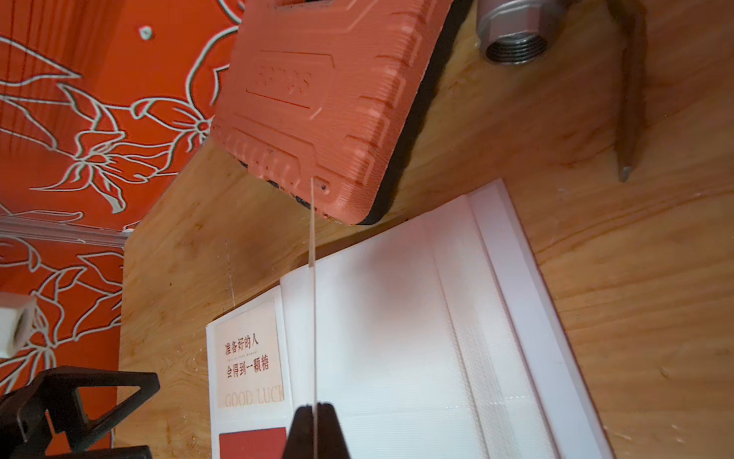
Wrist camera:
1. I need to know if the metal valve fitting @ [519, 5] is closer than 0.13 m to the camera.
No
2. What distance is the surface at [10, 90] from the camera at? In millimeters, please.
418 mm
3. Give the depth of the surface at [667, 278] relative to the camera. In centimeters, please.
17.9 cm
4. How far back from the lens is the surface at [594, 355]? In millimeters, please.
190 mm
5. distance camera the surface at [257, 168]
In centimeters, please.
33.2 cm
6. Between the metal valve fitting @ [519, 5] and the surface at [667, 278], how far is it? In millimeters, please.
149 mm
